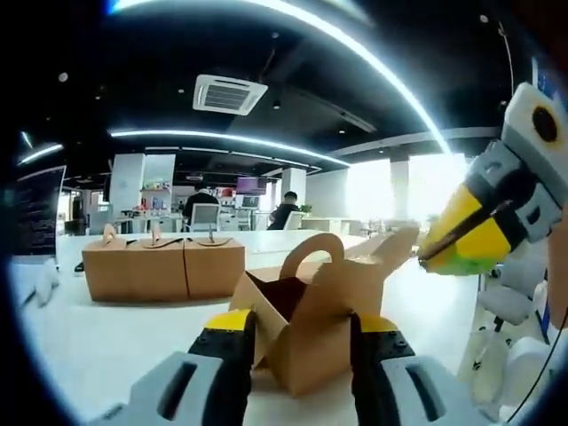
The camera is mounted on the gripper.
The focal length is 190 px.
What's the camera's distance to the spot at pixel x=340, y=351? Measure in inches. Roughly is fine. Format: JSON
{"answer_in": 4}

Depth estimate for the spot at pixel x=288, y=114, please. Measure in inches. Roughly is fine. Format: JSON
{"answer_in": 120}

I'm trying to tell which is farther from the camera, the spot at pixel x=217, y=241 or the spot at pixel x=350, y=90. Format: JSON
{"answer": "spot at pixel x=350, y=90"}

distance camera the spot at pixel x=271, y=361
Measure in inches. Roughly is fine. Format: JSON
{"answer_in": 4}

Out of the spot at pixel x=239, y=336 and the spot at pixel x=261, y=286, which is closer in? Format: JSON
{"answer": "spot at pixel x=239, y=336"}

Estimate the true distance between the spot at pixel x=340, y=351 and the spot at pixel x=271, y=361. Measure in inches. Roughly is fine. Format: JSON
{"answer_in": 2}

